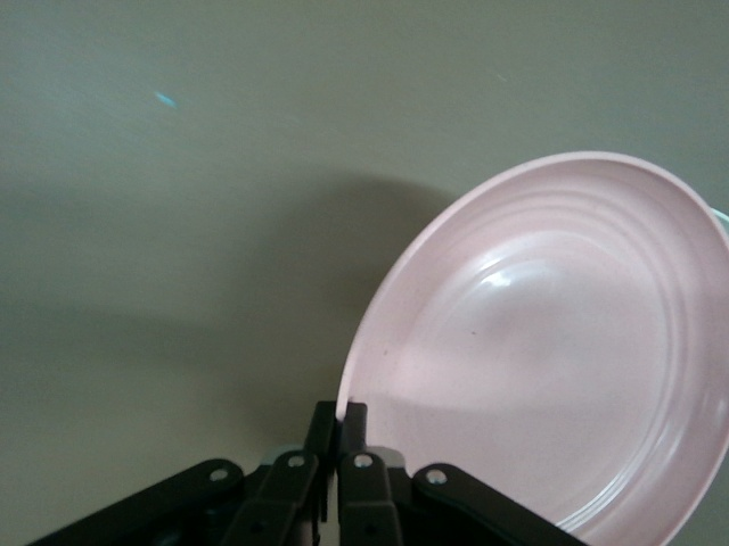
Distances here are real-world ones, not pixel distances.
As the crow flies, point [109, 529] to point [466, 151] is 26.3 cm.
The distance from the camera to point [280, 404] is 30.0 cm.
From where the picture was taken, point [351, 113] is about 27.3 cm away.
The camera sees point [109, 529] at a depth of 9.1 cm.
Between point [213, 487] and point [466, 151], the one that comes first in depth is point [213, 487].
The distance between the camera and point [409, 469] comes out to 17.9 cm.
